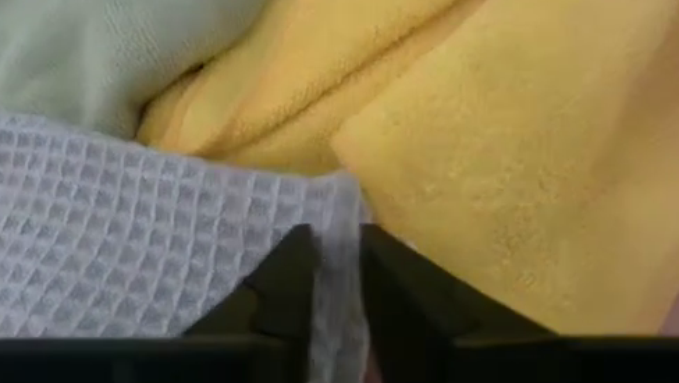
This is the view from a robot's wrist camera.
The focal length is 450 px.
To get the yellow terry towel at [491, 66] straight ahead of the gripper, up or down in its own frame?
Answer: Up
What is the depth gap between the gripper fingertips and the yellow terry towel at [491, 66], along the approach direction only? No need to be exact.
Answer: 3 centimetres
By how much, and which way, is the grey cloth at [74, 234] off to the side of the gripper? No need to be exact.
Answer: Left: 7 centimetres
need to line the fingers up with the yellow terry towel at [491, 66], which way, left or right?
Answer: Right
